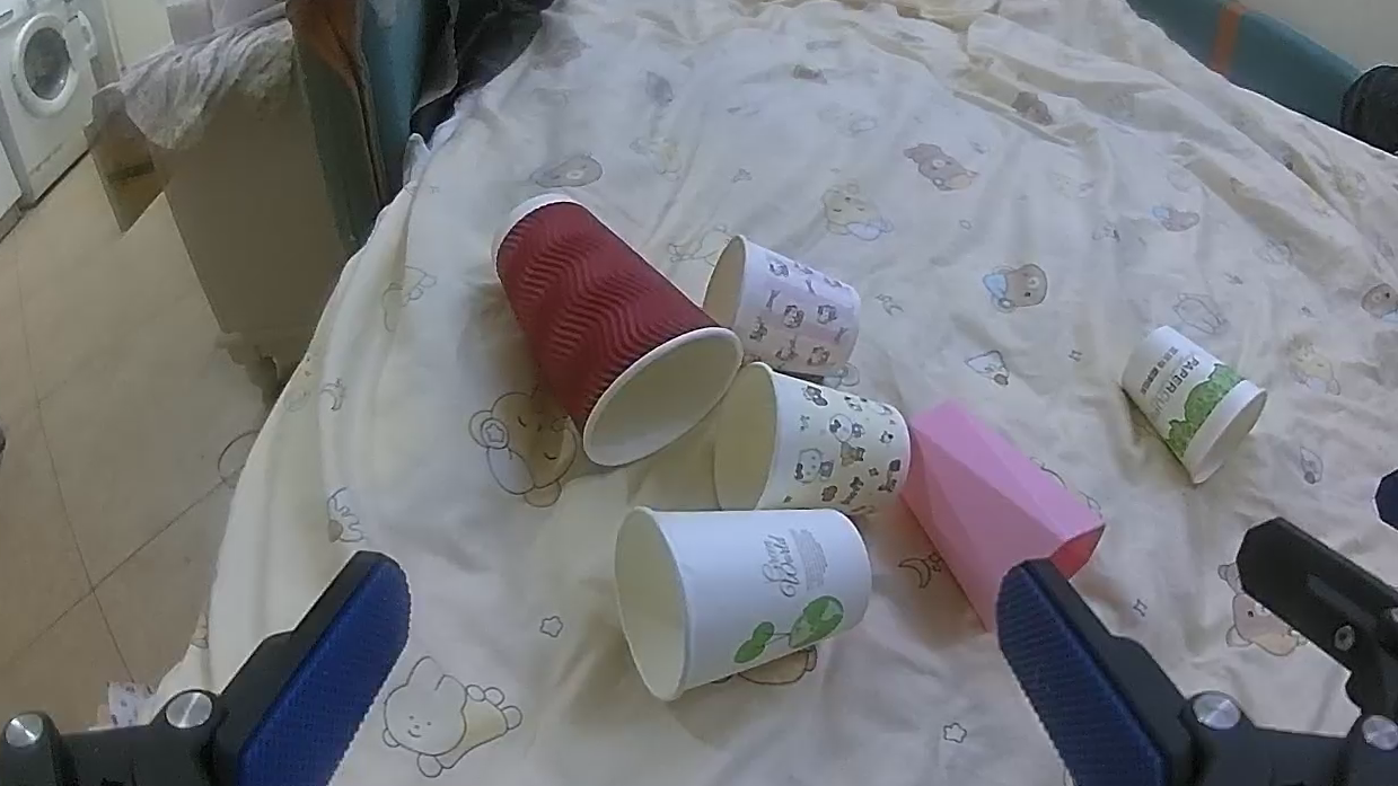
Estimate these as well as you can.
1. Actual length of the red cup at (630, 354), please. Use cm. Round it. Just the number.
14
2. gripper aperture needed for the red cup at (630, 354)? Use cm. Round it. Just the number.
7
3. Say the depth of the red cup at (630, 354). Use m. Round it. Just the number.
0.29
